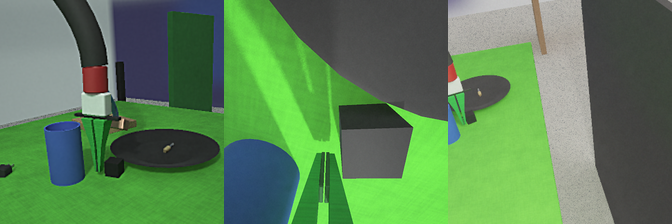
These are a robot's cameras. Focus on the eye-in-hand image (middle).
Looking through the camera, the block at pixel (373, 141) is about 61 mm away.
Relative to the camera, point (245, 117) sits at a depth of 89 mm.
Depth comparison of point (268, 94) and point (356, 200): the farther is point (356, 200).
Relative to the camera, point (327, 86) sits at a depth of 82 mm.
The distance between the lens and point (261, 119) is 90 mm.
The straight-line distance between point (268, 94) and the block at pixel (373, 141) is 70 mm.
By my estimate, point (313, 147) is 101 mm from the camera.
